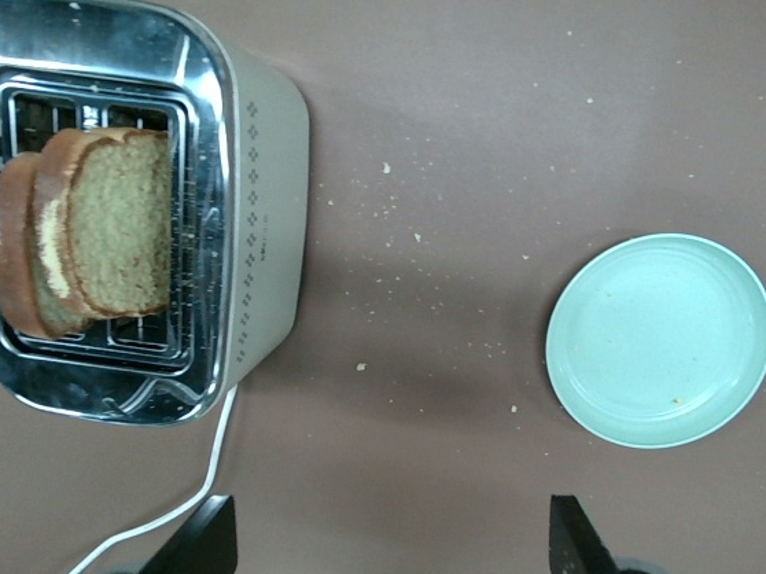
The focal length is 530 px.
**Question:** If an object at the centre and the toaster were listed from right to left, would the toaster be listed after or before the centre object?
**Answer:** after

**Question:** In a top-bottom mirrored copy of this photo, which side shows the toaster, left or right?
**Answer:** left

